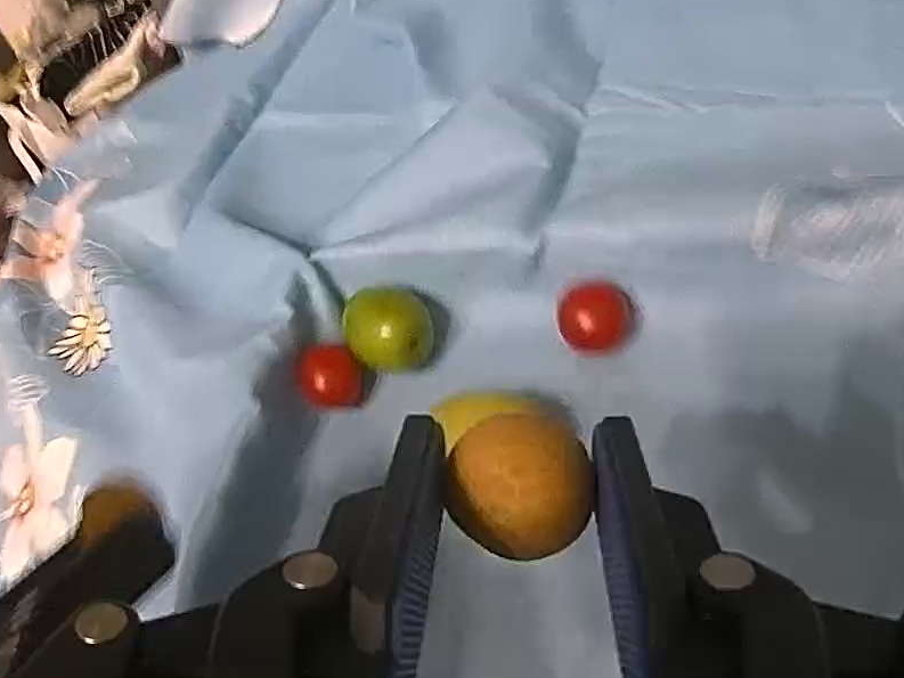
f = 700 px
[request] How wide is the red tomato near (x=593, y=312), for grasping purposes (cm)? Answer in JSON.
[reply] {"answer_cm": 2.7}
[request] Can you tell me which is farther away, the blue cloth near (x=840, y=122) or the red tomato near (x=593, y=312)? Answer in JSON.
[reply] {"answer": "blue cloth"}
